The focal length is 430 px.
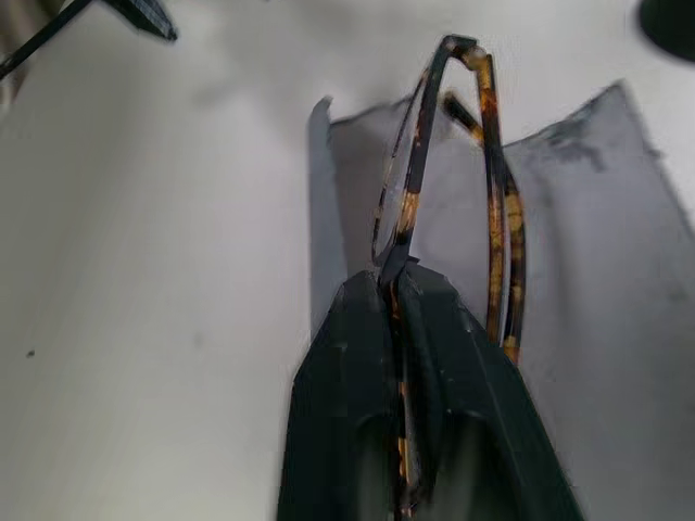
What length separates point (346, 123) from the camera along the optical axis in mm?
183

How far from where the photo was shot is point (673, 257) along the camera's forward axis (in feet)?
0.482

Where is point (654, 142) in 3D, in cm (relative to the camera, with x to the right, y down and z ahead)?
(12.5, -4.6, 16.8)

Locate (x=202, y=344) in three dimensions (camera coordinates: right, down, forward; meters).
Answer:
(-0.049, 0.031, 0.152)

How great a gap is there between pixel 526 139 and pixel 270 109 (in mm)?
112

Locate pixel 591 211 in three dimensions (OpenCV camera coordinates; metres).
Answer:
(0.093, -0.017, 0.158)

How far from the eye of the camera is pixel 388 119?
0.180 meters

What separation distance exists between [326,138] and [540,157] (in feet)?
0.285

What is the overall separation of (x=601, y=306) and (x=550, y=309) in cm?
1.7

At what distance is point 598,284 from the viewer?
0.145 meters

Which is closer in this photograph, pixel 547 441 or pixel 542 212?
pixel 547 441

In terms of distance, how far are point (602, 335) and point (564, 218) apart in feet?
0.146

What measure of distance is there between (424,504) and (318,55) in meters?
0.201

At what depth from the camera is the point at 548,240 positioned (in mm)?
153

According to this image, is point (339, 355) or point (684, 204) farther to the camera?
point (684, 204)

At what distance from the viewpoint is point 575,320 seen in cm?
14.0

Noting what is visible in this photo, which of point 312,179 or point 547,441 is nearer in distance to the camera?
point 547,441

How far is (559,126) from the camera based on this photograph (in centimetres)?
17.5

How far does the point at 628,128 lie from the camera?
17.3cm

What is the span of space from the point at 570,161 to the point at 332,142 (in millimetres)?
95

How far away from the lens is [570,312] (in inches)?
5.57
